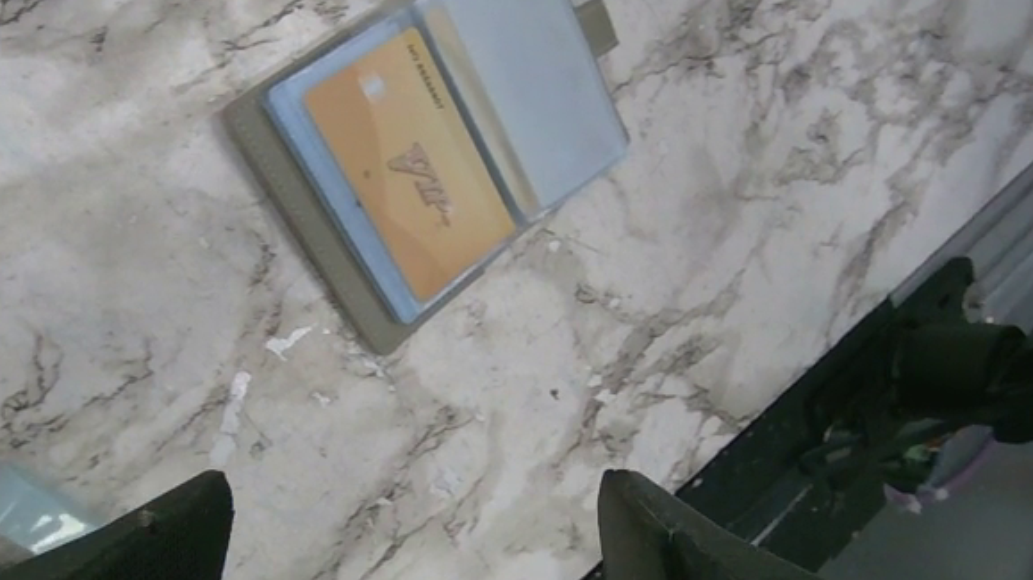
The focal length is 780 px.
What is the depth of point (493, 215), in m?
0.306
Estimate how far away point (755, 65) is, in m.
0.399
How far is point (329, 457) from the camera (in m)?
0.294
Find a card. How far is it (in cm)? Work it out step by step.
Position in the image: (384, 111)
Endpoints: (357, 61), (474, 264)
Apparent size = √((474 − 357)² + (264 − 61)²) = 234 px
True size ≈ 8.5 cm
Depth = focal length × true size / apparent size = 780 × 8.5 / 234 = 28.3 cm
